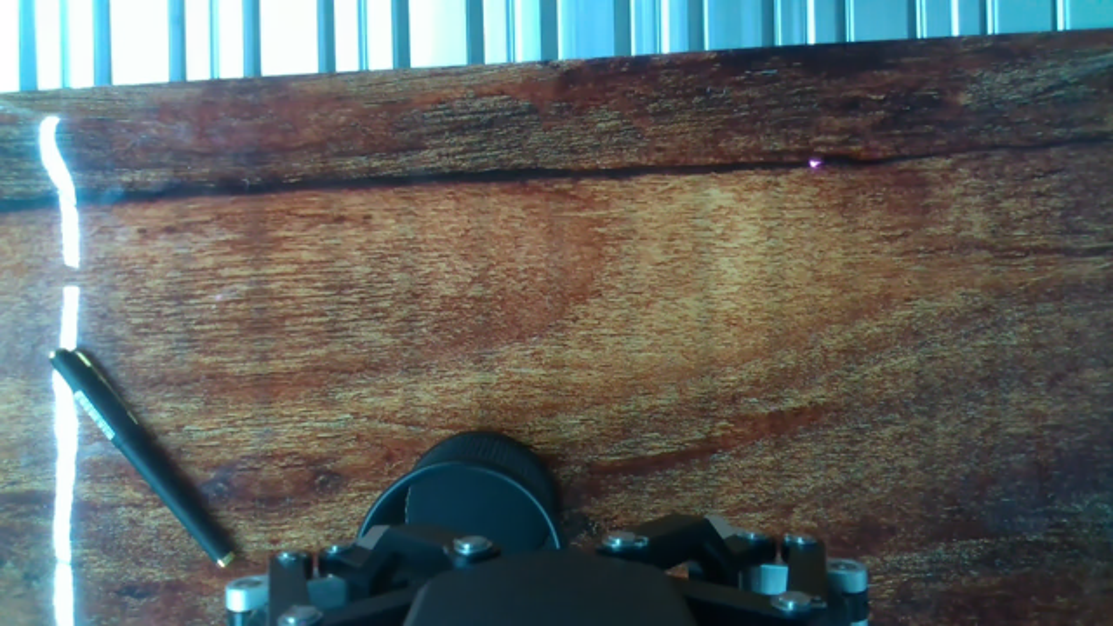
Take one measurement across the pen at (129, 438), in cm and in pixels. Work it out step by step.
Real size ≈ 14.1 cm
Opposite edges: (59, 349), (227, 562)
Apparent size = sqrt((227 - 59)^2 + (562 - 349)^2) = 271 px
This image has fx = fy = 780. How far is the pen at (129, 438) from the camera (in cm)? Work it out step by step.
Distance from the camera = focal length * real size / apparent size = 780 * 14.1 / 271 = 40.6 cm
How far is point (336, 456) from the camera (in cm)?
42.1
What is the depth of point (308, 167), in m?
0.420
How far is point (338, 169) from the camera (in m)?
0.421
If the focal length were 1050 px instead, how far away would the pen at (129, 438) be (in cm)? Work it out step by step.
Distance from the camera = focal length * real size / apparent size = 1050 * 14.1 / 271 = 54.6 cm
